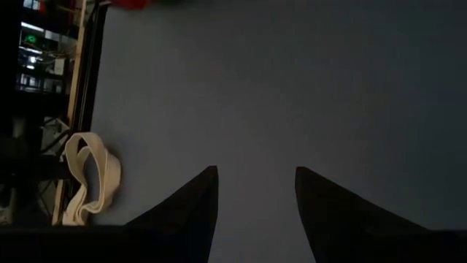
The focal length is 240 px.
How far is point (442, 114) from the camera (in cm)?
15.2
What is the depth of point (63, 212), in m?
0.521
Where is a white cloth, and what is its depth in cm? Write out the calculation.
Position in the image: (78, 210)
Edge pixels: (91, 212), (93, 133)
Size in pixels = √((93 − 91)² + (212 − 133)²) = 79 px
True size ≈ 15.2 cm
Distance = focal length × true size / size in pixels = 240 × 15.2 / 79 = 46.2 cm
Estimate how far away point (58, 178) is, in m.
0.513
